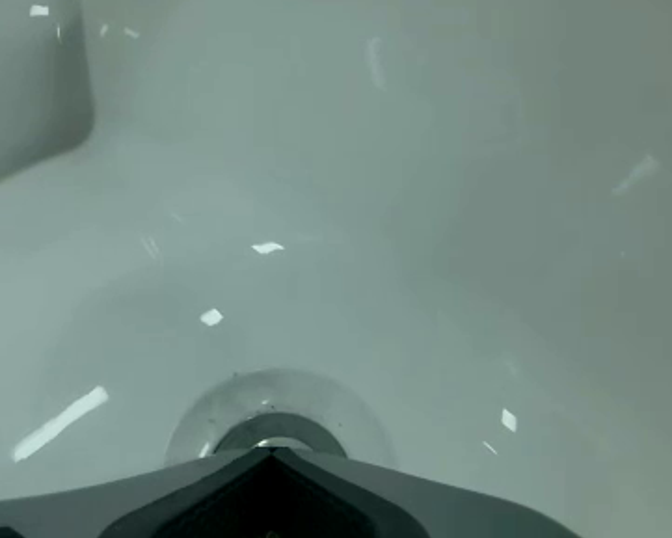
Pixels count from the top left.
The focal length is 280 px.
- If I'm looking through this camera, how far away is point (231, 192)? Tell me briefly.
- Point (231, 192) sits about 30.0 cm away.
- Range to point (449, 153)? Tell me briefly.
- It's about 37.0 cm away.
- What's the camera's distance to point (112, 73)? Tell me briefly.
- The camera is 27.8 cm from point (112, 73).
- Point (168, 233) vs point (371, 282), which is nearer the lens? Tell me briefly.
- That's point (168, 233).
- Please determine how far apart point (107, 196) and point (449, 153) are. Tell me briefly.
- approx 43.1 cm
- please estimate depth for point (107, 196)
Tell me briefly.
- 25.5 cm.
- So how far away from us is point (120, 237) in this picture? Tell me briefly.
- Point (120, 237) sits about 24.7 cm away.
